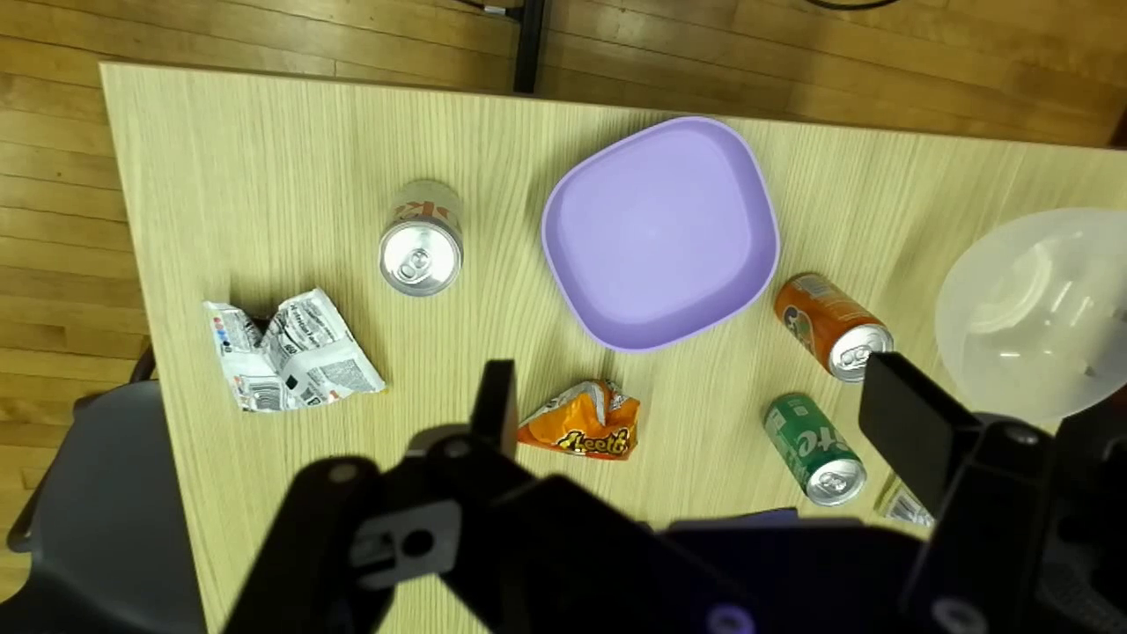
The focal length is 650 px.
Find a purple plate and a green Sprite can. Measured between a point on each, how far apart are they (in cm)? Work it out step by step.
Purple plate: pixel (660, 232), depth ≈ 54.6 cm
Green Sprite can: pixel (813, 448), depth ≈ 56.9 cm
Gap across the image ≈ 23.2 cm
Depth gap = 56.9 - 54.6 = 2.3 cm
Total distance = √(gap across the image² + depth gap²) = √(23.2² + 2.3²) = 23.3 cm
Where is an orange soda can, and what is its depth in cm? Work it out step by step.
Position in the image: (823, 318)
Opposite edges: (807, 348), (854, 301)
Size in pixels = √((854 - 807)² + (348 - 301)²) = 66 px
Physical size ≈ 5.2 cm
Depth = focal length · physical size / size in pixels = 650 · 5.2 / 66 = 51.2 cm
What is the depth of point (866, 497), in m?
0.703
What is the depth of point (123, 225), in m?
1.231
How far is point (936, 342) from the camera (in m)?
0.596
